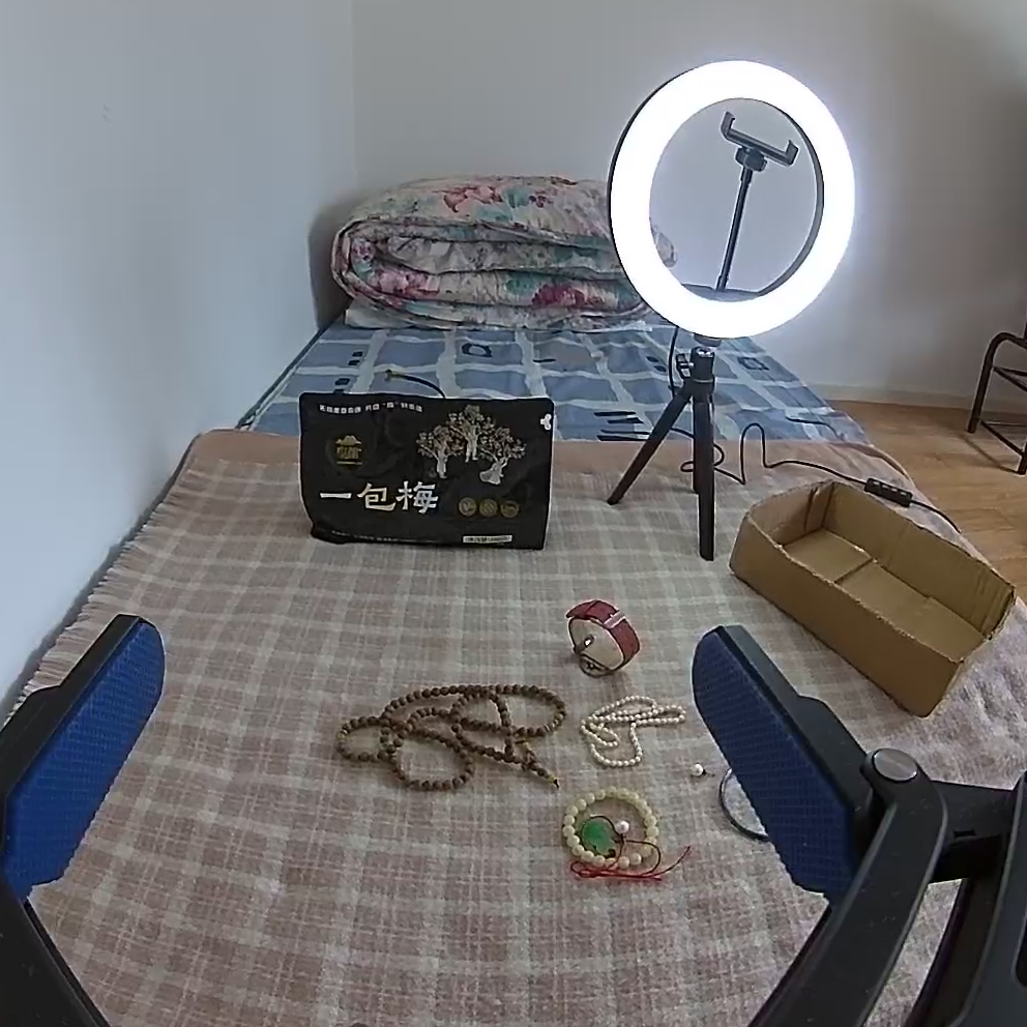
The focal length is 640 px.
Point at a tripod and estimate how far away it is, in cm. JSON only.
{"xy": [693, 394], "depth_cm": 59.5}
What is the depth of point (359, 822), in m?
0.345
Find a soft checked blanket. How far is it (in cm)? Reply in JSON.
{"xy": [256, 895], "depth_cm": 29.3}
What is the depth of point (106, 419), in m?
0.588
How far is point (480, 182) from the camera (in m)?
1.350
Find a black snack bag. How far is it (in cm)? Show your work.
Location: (388, 465)
Endpoints: (300, 467), (551, 473)
Apparent size = √((551 − 300)² + (473 − 467)²) = 251 px
Actual size ≈ 23.9 cm
Depth = focal length × actual size ÷ apparent size = 640 × 23.9 ÷ 251 = 60.9 cm
